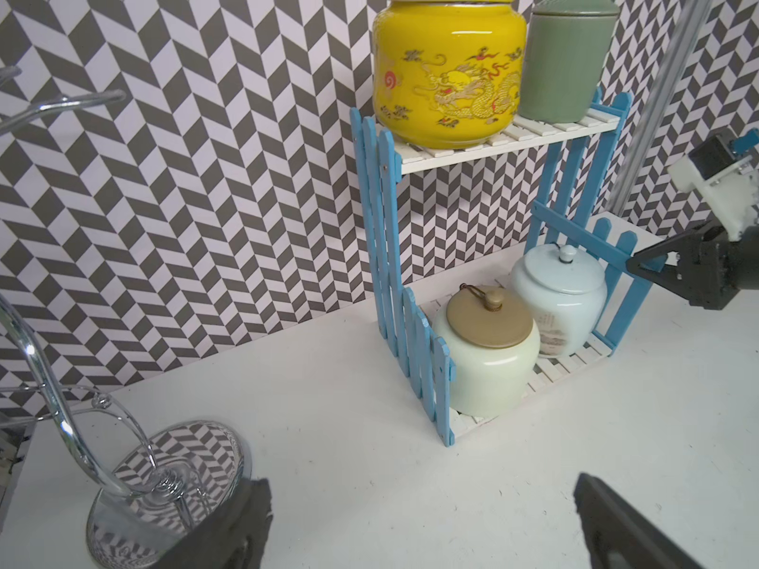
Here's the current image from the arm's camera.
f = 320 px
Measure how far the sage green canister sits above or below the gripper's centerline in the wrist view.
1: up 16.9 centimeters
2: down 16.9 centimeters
1
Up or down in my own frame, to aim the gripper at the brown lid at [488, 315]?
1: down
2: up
1
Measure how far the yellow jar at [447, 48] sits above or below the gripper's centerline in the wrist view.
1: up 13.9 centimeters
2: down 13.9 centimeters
1
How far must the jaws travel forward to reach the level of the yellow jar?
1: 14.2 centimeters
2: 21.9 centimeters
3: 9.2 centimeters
2
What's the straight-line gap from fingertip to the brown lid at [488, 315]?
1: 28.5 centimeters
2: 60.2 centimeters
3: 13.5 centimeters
1
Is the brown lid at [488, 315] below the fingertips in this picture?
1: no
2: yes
1
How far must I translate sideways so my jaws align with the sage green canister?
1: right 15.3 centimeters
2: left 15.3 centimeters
1
